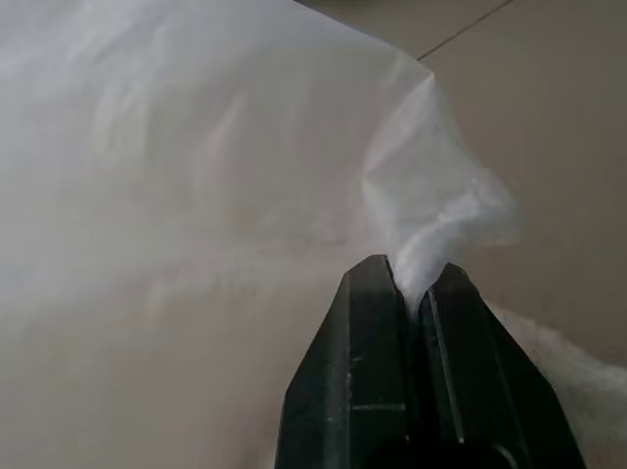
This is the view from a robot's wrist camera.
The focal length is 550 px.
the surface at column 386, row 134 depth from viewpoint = 0.124 metres
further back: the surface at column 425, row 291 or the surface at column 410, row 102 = the surface at column 410, row 102
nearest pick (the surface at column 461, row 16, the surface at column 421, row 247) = the surface at column 421, row 247
